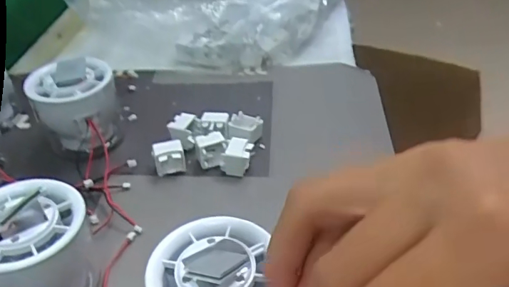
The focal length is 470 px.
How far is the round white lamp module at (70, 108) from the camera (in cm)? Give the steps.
Opposite edges: (23, 92), (116, 92)
Actual span ~ 6.7 cm
Apparent span = 116 - 23 = 93 px
Depth = focal length * actual span / apparent span = 470 * 6.7 / 93 = 33.9 cm
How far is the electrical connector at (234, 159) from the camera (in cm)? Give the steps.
Opposite edges: (240, 138), (231, 175)
Actual span ~ 2.7 cm
Apparent span = sqrt((240 - 231)**2 + (175 - 138)**2) = 38 px
Depth = focal length * actual span / apparent span = 470 * 2.7 / 38 = 33.4 cm
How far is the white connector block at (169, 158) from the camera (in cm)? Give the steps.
Opposite edges: (165, 141), (172, 173)
Actual span ~ 2.3 cm
Apparent span = sqrt((172 - 165)**2 + (173 - 141)**2) = 33 px
Depth = focal length * actual span / apparent span = 470 * 2.3 / 33 = 32.8 cm
